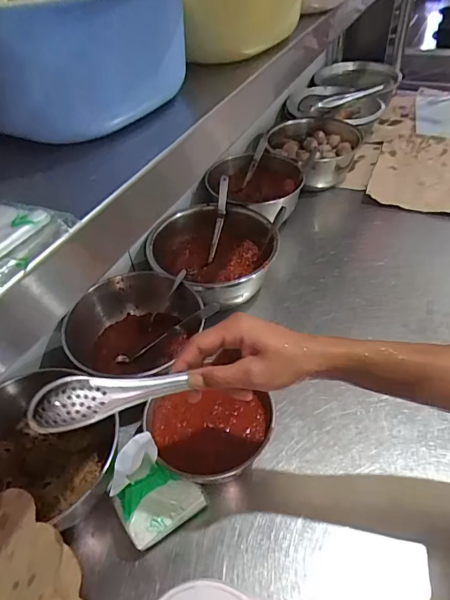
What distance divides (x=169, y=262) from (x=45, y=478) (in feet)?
1.546

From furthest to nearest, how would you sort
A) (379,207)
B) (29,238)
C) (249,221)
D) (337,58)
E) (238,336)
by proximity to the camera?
(337,58) > (379,207) > (249,221) > (238,336) > (29,238)

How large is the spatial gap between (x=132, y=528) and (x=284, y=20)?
0.700 m

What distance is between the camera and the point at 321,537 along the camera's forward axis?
51.0 cm

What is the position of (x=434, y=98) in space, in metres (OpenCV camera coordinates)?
(0.700, -0.671, 1.419)

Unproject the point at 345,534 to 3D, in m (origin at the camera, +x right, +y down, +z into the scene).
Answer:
(0.145, 0.281, 0.510)

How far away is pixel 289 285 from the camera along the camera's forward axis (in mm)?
828

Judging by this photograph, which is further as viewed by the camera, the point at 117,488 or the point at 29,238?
the point at 117,488

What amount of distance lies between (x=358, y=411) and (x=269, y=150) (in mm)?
661

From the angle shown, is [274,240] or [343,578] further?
[274,240]

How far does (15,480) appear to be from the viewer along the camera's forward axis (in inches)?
21.84

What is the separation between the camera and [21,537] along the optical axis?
40.1 centimetres

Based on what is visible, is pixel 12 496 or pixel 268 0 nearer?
pixel 12 496

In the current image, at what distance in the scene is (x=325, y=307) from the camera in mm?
785

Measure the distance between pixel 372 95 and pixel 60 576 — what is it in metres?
1.308

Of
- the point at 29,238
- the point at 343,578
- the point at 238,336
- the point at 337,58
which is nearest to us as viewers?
the point at 29,238

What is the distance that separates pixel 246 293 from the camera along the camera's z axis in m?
0.751

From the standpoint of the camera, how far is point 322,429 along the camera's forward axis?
2.005 feet

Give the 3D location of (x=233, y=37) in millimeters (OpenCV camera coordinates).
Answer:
(13, -403, 653)

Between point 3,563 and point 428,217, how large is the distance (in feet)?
3.089

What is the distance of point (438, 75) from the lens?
61.31 inches

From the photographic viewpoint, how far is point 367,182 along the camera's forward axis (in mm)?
1073

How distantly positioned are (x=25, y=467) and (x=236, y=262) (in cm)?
46.6
